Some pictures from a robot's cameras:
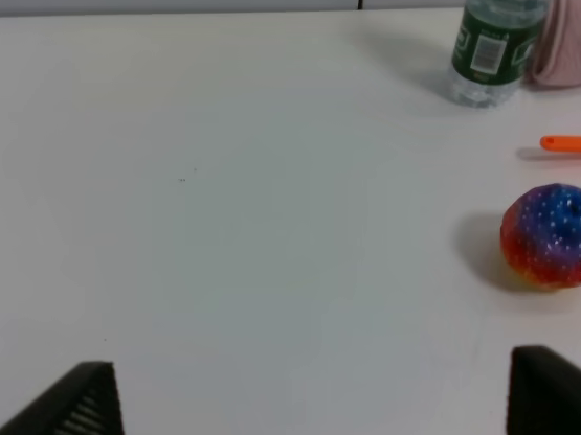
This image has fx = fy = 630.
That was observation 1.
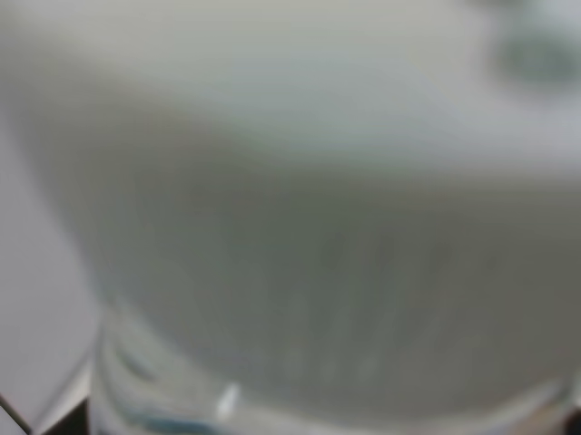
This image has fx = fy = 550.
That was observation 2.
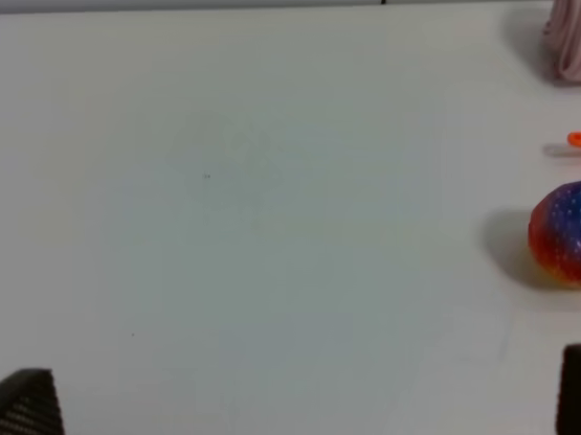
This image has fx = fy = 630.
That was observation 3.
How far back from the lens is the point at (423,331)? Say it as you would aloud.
forty-one centimetres

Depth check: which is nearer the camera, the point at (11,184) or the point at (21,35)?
the point at (11,184)

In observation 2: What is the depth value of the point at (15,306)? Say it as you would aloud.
thirty-two centimetres

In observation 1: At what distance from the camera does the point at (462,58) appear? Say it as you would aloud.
fifty-three centimetres

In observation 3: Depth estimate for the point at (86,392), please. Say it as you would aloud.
thirty-eight centimetres

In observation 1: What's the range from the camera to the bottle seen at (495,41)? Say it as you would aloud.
fifty centimetres

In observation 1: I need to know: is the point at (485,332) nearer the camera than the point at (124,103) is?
yes

